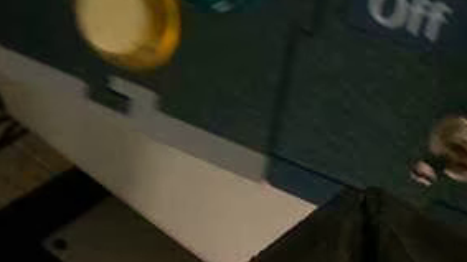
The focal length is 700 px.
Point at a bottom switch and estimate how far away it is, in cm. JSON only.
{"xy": [466, 145], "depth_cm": 16.8}
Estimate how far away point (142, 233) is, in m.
0.528
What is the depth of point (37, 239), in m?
0.473
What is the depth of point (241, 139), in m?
0.196
